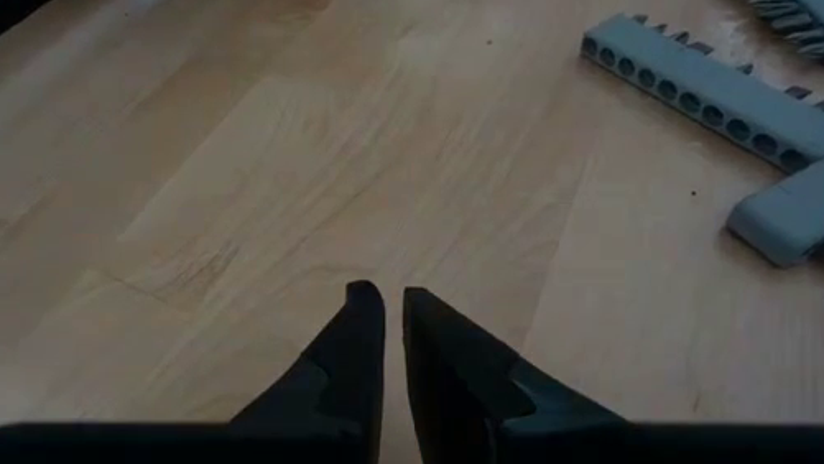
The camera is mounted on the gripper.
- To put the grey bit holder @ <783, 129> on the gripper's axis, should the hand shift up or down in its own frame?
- Up.
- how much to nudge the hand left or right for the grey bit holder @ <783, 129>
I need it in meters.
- Right 0.120 meters.
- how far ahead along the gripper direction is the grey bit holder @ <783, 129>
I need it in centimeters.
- Around 5.8 centimeters.
